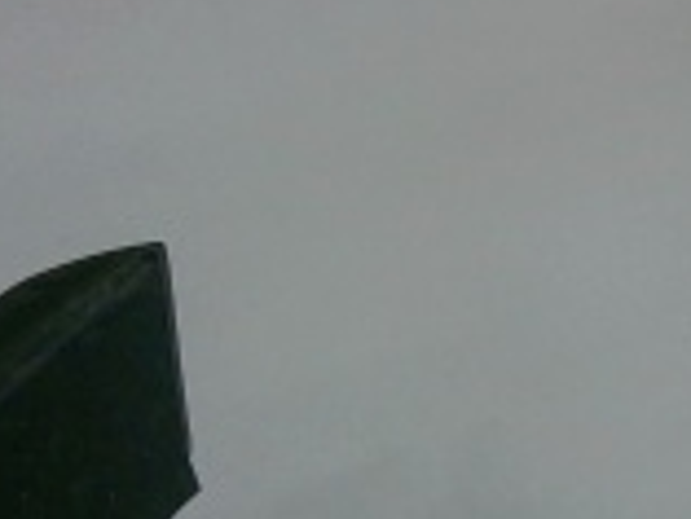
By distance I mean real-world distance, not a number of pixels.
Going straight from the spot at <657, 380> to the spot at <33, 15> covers twenty-three centimetres.
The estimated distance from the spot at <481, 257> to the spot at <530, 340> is three centimetres.
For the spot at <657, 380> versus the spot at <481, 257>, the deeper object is the spot at <481, 257>.
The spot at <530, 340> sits twenty-one centimetres from the camera.
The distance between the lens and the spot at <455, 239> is twenty-three centimetres.
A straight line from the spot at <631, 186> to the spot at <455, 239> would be five centimetres long.
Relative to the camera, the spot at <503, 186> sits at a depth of twenty-five centimetres.
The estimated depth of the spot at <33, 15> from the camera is thirty-three centimetres.
